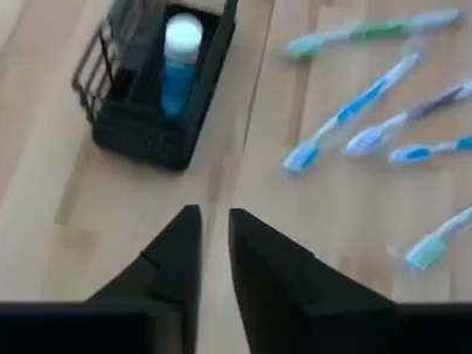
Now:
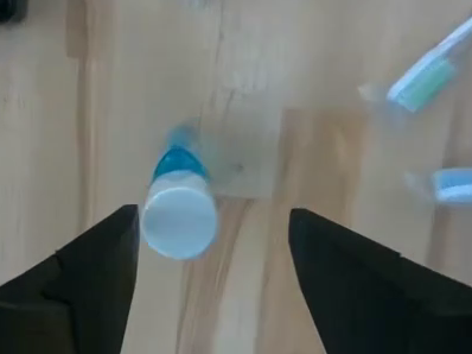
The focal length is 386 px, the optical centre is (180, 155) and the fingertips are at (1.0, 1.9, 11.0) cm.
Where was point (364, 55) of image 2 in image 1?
[389, 227]
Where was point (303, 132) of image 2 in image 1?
[351, 271]
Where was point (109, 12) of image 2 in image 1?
[235, 179]
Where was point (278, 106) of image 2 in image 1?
[335, 253]
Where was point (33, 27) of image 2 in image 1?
[189, 179]
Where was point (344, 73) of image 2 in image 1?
[376, 238]
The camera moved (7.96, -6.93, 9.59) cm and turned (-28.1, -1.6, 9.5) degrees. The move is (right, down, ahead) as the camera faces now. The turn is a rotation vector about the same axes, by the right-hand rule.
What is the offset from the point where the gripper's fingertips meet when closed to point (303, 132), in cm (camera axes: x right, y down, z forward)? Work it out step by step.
Match in image 1: (351, 271)
Lens distortion: small
Without the rotation = (351, 271) rotated by (28.1, 1.6, -9.5) degrees = (364, 47)
Disparity in y = 47 - 132 = -85 px
Pixels from centre = 47 - 155 = -108 px
Depth = (focal length * move down - pixels from centre * move ahead) / disparity = (386 * (-6.93) - (-108) * 9.59) / (-85) = (-2674.98 - (-1035.72)) / (-85) = -1639.26 / (-85) = 19.3 cm
Right of the camera = (x - centre x) * depth / focal length = (303 - 180) * 19.3 / 386 = 6.2 cm
Down from the camera = (y - centre y) * depth / focal length = (132 - 155) * 19.3 / 386 = -1.2 cm
From the fingertips = (right, down, depth) - fingertips = (6.2, -1.2, 19.3) - (1.0, 1.9, 11.0) = (5.2, -3.1, 8.3) cm
Between the fingers? no
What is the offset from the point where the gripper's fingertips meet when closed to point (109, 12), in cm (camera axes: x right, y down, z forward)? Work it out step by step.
Match in image 1: (235, 179)
Lens distortion: small
Without the rotation = (235, 179) rotated by (28.1, 1.6, -9.5) degrees = (239, -33)
Disparity in x = 239 - 109 = 130 px
Pixels from centre = 239 - 180 = 59 px
Depth = (focal length * move right - pixels from centre * move ahead) / disparity = (386 * 7.96 - 59 * 9.59) / 130 = (3072.56 - 565.81) / 130 = 2506.75 / 130 = 19.3 cm
Right of the camera = (x - centre x) * depth / focal length = (109 - 180) * 19.3 / 386 = -3.5 cm
Down from the camera = (y - centre y) * depth / focal length = (12 - 155) * 19.3 / 386 = -7.2 cm
From the fingertips = (right, down, depth) - fingertips = (-3.5, -7.2, 19.3) - (1.0, 1.9, 11.0) = (-4.5, -9.1, 8.3) cm
Between the fingers? no
